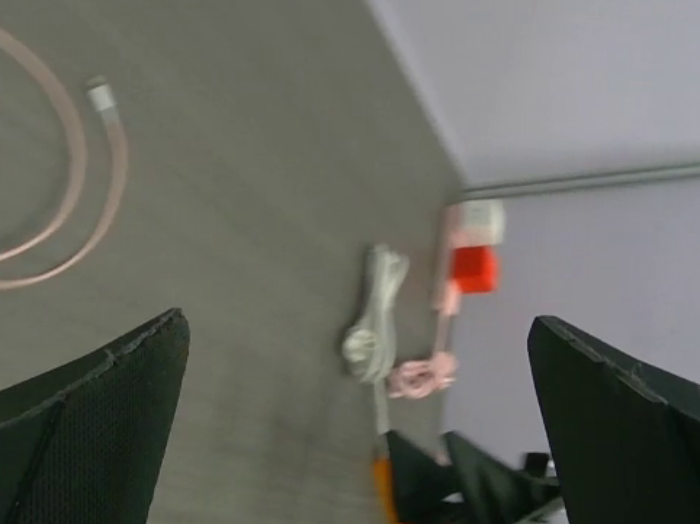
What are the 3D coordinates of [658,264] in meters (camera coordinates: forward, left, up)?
(0.935, -0.521, -0.005)

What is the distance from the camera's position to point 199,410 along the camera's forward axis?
44.9 centimetres

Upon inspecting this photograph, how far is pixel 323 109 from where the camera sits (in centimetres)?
64.4

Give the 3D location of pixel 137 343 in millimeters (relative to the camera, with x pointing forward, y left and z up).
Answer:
(122, 45, -17)

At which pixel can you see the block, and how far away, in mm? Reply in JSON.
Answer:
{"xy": [477, 219], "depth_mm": 959}

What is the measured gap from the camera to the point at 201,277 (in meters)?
0.459

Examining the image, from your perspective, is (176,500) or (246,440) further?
(246,440)

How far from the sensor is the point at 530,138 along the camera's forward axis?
99.3 cm

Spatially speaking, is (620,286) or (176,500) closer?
(176,500)

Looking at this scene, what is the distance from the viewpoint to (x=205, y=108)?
475 millimetres

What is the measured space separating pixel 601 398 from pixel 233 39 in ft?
1.600

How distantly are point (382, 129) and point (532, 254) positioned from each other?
433 mm

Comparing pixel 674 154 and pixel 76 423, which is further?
pixel 674 154

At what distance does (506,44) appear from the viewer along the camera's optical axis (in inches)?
32.26

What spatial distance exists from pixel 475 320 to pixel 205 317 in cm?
67.7

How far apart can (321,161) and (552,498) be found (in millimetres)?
403

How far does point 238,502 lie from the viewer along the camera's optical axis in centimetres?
48.2

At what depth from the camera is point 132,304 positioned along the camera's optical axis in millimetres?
400

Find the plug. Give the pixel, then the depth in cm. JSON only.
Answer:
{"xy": [474, 270], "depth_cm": 90.6}
